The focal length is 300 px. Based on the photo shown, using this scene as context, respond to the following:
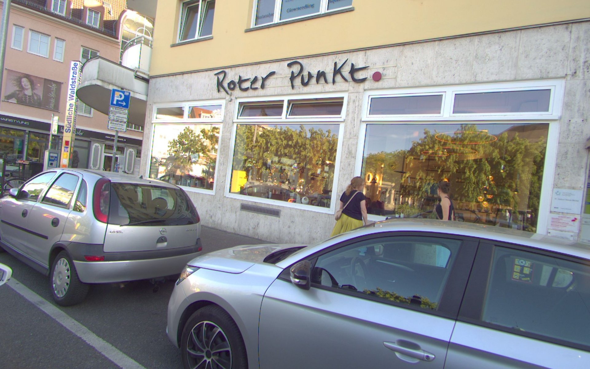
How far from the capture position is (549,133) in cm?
596

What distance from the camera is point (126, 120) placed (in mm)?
7588

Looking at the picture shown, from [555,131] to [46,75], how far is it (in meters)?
28.9

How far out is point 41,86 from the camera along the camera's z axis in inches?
857

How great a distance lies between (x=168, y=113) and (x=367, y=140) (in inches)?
287

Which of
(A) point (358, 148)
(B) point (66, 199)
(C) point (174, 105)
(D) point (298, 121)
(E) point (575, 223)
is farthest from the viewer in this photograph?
(C) point (174, 105)

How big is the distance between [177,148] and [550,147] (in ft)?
34.6

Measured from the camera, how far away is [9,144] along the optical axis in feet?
79.3

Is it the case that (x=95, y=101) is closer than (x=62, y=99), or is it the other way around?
(x=95, y=101)

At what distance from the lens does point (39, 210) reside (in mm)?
3611

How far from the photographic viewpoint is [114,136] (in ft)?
80.9

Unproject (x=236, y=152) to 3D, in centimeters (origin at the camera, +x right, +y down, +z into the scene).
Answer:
(-166, -107, 834)

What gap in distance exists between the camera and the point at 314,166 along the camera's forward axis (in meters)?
12.4

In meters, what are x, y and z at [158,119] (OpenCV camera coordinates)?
(-4.62, -2.36, 10.13)

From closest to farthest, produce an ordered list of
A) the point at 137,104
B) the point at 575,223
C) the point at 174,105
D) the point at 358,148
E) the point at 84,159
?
the point at 575,223
the point at 358,148
the point at 174,105
the point at 137,104
the point at 84,159

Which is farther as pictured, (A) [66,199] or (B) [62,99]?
(B) [62,99]

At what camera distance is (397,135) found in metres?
11.3

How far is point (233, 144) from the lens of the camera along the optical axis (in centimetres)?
823

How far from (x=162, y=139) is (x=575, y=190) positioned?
421 inches

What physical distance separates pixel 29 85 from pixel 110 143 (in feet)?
19.9

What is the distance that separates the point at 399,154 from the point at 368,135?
4976mm

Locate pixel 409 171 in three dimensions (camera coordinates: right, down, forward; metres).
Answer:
(7.17, -1.29, 19.15)

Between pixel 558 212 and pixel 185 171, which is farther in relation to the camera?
pixel 185 171
